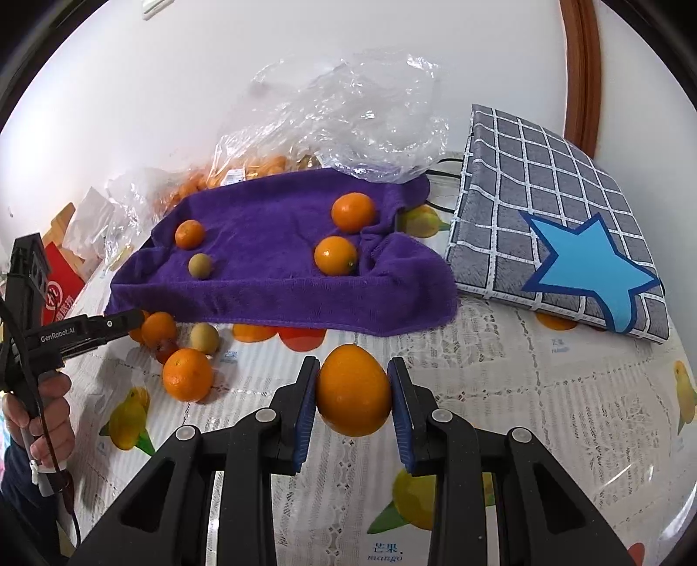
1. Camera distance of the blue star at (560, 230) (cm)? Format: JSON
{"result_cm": 20.0}
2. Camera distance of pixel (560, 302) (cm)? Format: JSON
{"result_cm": 15.3}
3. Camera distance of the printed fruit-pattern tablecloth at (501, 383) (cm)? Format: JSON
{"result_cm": 14.4}
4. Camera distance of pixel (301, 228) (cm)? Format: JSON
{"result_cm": 27.9}
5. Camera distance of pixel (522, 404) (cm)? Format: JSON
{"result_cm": 13.2}
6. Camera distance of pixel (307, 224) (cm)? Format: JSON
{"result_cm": 28.3}
